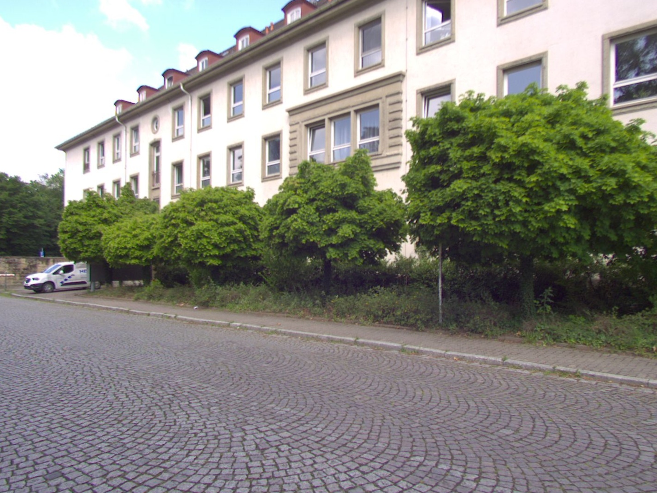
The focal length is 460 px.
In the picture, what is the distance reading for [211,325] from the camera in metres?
13.2

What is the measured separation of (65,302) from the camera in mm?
21854

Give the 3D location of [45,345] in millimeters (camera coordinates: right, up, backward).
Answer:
(-5333, -1810, -8562)

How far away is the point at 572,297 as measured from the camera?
13.0 m

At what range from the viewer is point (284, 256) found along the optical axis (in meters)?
14.0

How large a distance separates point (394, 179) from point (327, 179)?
5.49 metres

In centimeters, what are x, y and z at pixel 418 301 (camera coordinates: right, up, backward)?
(252, -149, -1300)

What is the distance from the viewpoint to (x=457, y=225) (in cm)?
933

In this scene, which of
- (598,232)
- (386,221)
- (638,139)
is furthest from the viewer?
(386,221)

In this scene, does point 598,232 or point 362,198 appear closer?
point 598,232

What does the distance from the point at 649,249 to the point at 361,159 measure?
683cm

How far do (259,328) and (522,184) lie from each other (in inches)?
278

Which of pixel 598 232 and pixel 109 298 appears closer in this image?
pixel 598 232

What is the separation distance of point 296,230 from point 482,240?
5005 mm

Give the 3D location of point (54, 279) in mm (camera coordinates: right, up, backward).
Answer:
(-16468, -1926, -27412)

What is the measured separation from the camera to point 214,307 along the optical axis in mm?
16316

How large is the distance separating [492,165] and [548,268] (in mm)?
5398

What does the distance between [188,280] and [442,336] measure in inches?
700

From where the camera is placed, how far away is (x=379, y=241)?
1252 cm

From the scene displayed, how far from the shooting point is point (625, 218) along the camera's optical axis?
844cm

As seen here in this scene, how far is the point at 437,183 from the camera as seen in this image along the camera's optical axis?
983 centimetres

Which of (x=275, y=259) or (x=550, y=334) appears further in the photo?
(x=275, y=259)

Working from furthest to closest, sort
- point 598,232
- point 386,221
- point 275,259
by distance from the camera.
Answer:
point 275,259, point 386,221, point 598,232
